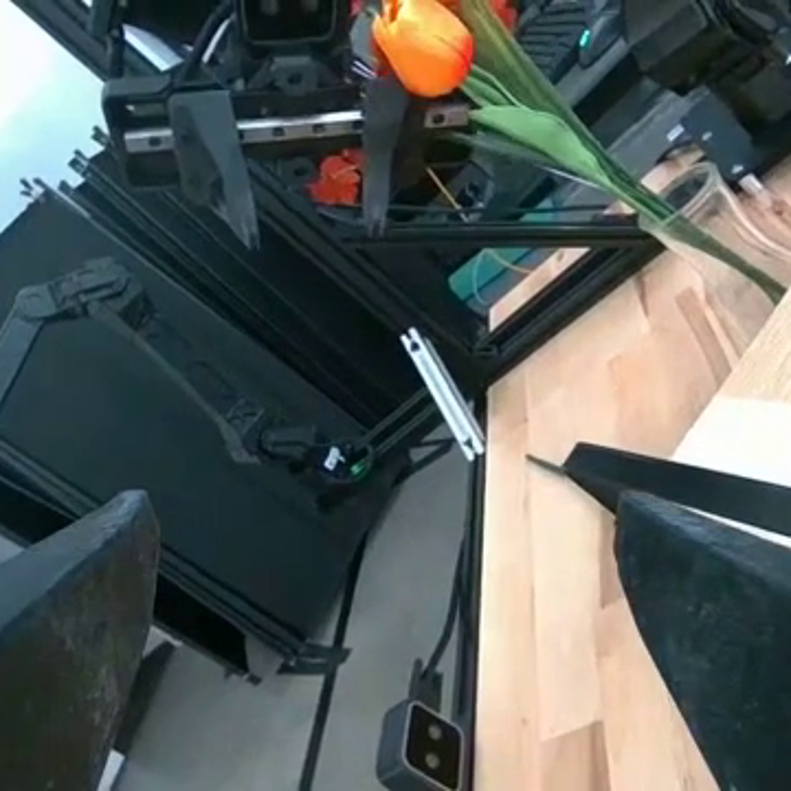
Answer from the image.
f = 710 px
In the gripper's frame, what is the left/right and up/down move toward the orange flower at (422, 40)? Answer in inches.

right by 1.1, then up by 3.6

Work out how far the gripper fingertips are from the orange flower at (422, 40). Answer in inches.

10.3

